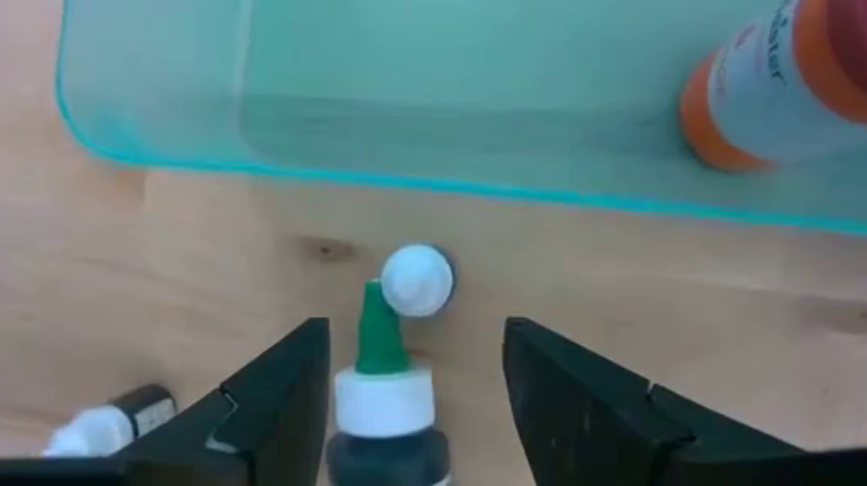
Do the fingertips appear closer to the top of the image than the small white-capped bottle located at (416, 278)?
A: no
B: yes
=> A
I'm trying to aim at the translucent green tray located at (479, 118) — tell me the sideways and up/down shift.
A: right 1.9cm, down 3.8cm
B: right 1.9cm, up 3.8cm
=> B
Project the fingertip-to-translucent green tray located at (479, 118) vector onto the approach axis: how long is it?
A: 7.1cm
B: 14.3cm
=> A
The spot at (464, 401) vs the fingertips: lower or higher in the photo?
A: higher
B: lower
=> B
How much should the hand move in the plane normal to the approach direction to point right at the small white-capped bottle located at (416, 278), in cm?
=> left 0.1cm, up 0.3cm
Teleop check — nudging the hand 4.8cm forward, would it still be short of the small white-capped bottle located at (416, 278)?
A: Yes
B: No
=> B
